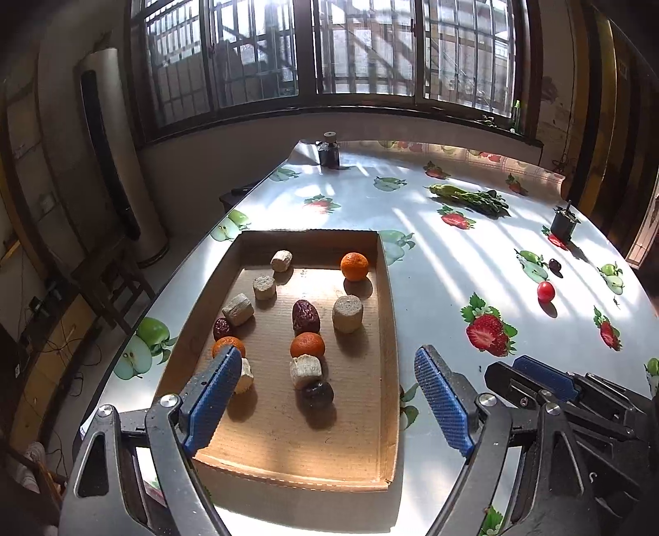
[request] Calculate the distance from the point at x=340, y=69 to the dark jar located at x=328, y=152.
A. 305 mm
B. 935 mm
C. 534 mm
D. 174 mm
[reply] B.
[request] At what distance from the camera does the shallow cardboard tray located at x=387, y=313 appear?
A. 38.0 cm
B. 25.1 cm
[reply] B.
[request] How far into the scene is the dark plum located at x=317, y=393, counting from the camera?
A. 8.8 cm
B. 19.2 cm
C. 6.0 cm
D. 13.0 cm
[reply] B.
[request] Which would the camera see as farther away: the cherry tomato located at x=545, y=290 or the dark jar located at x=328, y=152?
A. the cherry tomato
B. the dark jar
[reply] B.
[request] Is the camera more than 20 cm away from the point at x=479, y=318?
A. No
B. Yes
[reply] B.
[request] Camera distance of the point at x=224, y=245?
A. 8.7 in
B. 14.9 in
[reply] B.
